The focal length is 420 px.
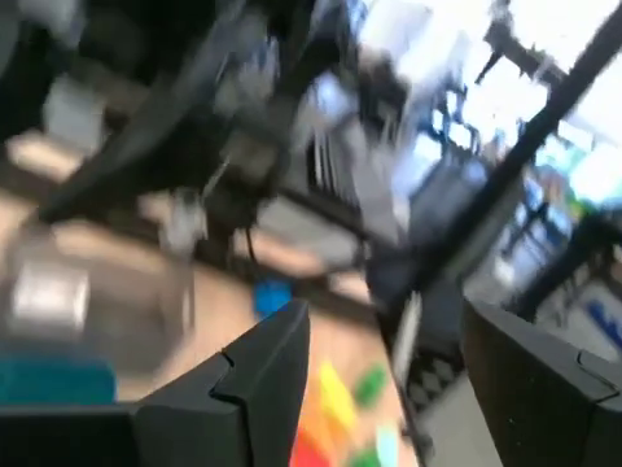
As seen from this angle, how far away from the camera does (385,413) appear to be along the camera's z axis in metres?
0.64

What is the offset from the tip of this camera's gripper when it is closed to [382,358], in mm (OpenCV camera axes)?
(111, 205, 637)

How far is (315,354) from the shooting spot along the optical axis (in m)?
0.67

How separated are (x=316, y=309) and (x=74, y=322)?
0.40m

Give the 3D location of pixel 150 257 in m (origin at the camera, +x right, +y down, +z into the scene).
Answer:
(-0.241, 0.036, 0.653)

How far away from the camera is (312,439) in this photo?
19.45 inches

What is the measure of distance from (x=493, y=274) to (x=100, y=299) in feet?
5.18

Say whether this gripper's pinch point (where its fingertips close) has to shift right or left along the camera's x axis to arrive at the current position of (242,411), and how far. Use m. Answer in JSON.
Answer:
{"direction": "left", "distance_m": 0.028}

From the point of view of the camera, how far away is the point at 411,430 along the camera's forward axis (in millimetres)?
622

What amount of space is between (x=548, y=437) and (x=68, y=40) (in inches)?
9.55

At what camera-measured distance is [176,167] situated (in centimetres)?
20.8

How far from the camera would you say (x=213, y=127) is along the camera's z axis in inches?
7.60

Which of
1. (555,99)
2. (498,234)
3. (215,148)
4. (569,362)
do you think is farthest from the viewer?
(498,234)

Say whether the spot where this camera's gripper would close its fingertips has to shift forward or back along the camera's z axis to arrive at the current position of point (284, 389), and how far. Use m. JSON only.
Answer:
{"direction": "back", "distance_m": 0.028}

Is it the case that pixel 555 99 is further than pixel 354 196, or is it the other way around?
pixel 354 196

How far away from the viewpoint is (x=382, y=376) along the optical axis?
0.65m

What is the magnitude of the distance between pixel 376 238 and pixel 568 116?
519 mm

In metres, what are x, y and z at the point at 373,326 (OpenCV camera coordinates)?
(0.122, 0.178, 0.800)

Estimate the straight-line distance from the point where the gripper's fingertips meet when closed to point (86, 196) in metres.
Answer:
0.13

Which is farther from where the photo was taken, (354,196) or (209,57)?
(354,196)

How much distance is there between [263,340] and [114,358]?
439 mm

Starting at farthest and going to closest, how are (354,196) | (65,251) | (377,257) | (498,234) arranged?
(498,234) → (354,196) → (377,257) → (65,251)

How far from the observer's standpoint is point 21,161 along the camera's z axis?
664 mm

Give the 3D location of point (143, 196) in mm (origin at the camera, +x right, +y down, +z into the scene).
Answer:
(-78, -17, 203)

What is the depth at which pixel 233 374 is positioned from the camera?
0.219 feet

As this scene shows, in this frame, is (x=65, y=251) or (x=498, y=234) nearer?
(x=65, y=251)

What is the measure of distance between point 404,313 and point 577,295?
3.52 m
